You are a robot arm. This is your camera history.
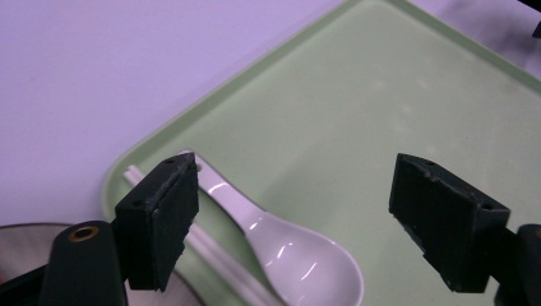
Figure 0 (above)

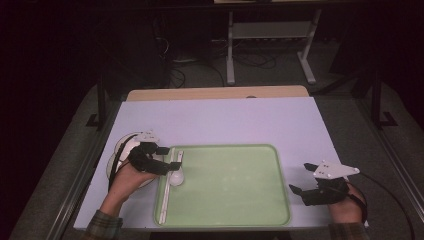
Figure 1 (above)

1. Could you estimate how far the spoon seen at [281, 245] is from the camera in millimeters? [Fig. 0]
165 millimeters
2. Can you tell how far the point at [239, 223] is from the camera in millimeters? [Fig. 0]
167 millimeters
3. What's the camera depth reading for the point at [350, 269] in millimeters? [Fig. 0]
164 millimeters
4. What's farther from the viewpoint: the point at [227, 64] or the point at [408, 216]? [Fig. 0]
The point at [227, 64]
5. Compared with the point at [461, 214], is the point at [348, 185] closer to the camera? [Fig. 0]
No
